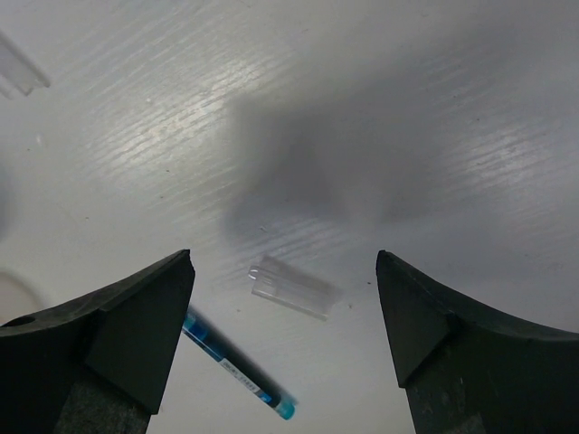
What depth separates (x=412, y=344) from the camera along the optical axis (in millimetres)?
101

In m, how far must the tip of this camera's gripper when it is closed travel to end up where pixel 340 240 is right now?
0.034

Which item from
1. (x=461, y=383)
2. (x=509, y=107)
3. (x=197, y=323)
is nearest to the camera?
(x=461, y=383)

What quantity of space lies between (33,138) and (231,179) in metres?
0.092

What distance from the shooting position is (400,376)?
0.114m

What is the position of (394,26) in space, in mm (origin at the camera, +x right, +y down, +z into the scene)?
(37, -71, 133)

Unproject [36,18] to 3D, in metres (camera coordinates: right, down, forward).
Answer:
(-0.103, -0.077, 0.139)

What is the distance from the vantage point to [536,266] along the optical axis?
0.169m

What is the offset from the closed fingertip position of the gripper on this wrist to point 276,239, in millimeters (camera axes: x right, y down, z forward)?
(-4, -7, 23)

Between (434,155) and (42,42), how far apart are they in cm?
16.8

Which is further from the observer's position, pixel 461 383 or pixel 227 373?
pixel 227 373

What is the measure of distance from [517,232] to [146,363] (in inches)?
6.37

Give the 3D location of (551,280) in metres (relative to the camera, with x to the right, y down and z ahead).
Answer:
(0.124, 0.032, 0.172)

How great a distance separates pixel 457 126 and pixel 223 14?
10.3 cm

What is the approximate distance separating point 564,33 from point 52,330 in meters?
0.182

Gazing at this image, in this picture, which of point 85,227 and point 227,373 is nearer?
point 85,227

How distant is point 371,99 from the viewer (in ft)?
0.471

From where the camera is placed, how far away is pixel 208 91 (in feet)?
0.480

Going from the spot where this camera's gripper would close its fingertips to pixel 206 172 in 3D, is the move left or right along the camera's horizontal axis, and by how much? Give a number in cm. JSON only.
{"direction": "left", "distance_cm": 3.5}

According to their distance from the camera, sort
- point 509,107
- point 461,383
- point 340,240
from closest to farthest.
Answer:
point 461,383, point 509,107, point 340,240

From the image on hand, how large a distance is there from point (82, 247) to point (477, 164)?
194mm

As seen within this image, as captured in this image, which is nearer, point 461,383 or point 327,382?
point 461,383

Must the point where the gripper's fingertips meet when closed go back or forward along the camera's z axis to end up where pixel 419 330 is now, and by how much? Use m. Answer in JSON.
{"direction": "back", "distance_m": 0.054}

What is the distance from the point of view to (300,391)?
212mm

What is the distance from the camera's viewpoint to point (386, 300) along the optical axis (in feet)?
0.432

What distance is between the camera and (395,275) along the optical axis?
0.393 ft

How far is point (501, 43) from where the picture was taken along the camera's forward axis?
13.3 centimetres
